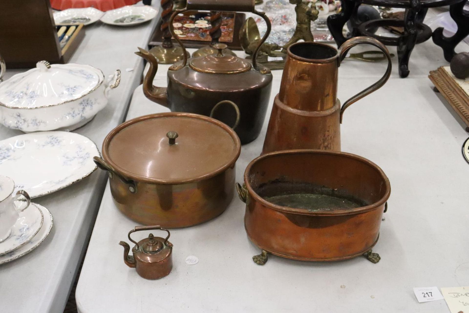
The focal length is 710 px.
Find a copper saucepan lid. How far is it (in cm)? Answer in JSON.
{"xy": [171, 148], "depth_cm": 132.5}
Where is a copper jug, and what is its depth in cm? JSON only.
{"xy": [314, 97], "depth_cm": 135.8}
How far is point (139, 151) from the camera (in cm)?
132.0
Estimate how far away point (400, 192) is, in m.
1.475
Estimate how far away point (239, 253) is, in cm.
130.3
